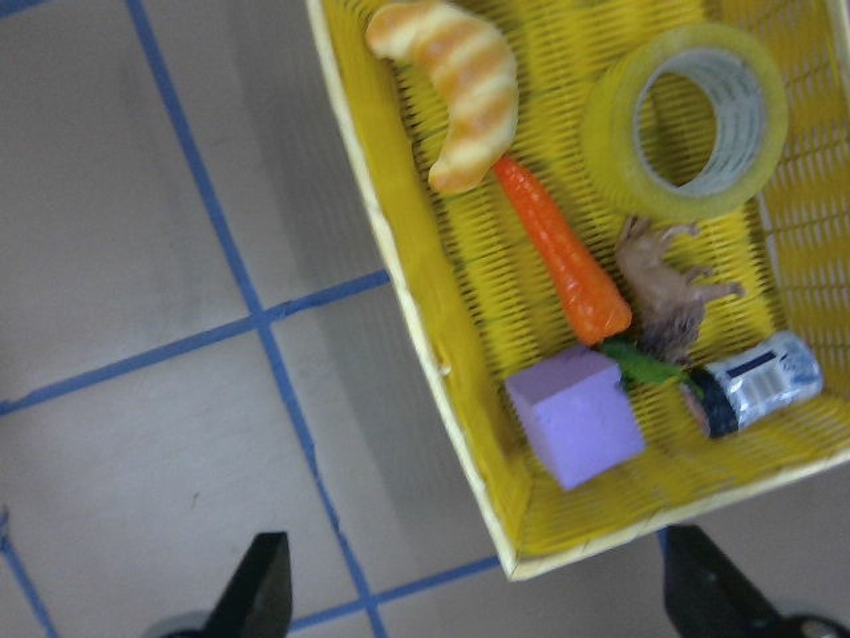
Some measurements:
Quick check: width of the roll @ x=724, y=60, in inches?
5 in
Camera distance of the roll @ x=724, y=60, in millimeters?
359 mm
